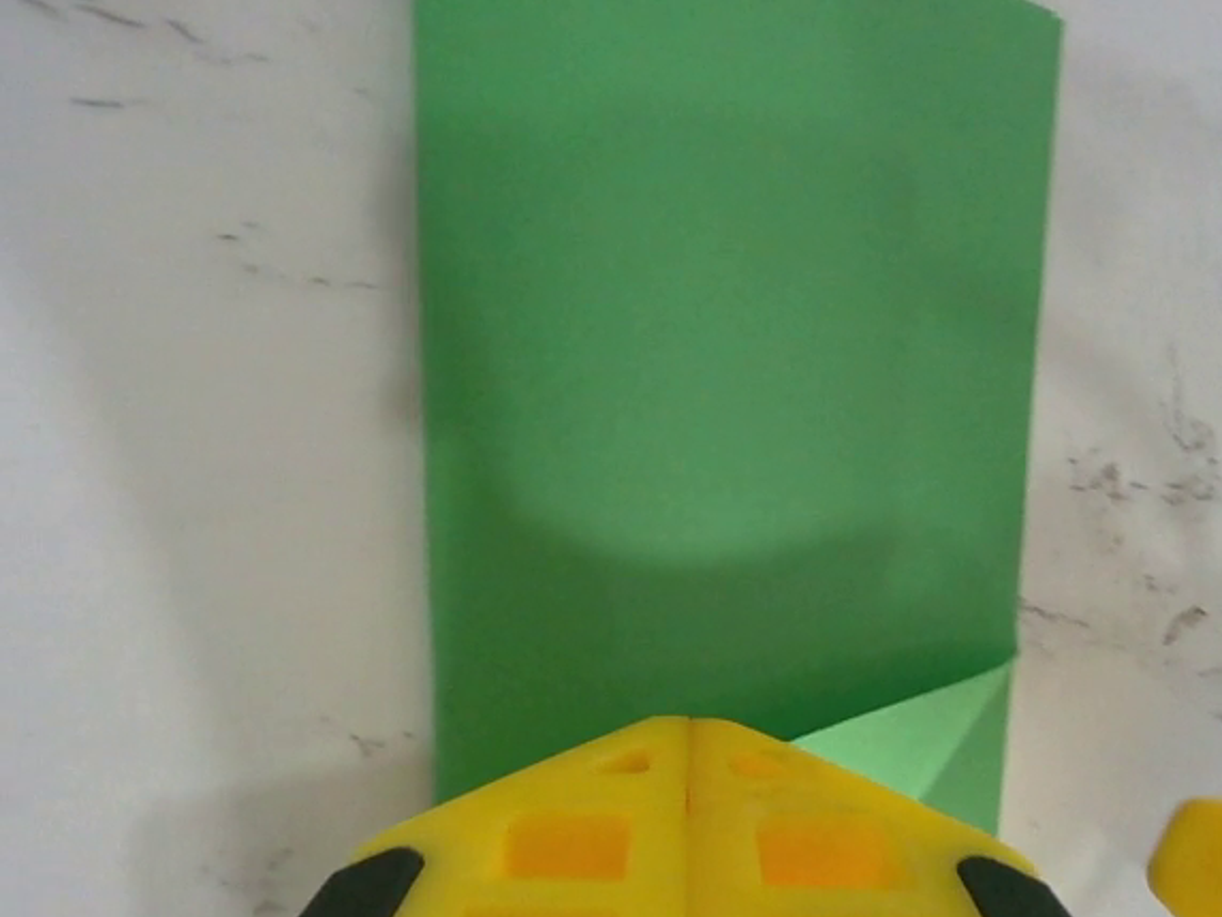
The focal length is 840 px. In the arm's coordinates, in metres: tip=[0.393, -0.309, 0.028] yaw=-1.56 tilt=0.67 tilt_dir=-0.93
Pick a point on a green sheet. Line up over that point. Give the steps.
Green sheet: pixel (733, 231)
Where the gripper would land: (632, 725)
Gap right in the image ≈ 0.014 m
Gap up in the image ≈ 0.062 m
Image right, in the arm's axes = (cos(yaw), sin(yaw)) = (cos(-1.56), sin(-1.56)) = (0.011, -1.000)
Image up, in the arm's axes = (-sin(yaw), cos(yaw)) = (1.000, 0.011)
Move = gap right × image right + gap up × image up = 0.014 × (0.011, -1.000) + 0.062 × (1.000, 0.011) = (0.062, -0.013) m
New position = tip + move = (0.393, -0.309) + (0.062, -0.013) = (0.455, -0.322) m
Length of the move = √(0.062² + (-0.013)²) = 0.063 m
Lined up before the move (within 0.02 m)? 0.063 ≥ 0.02, so no
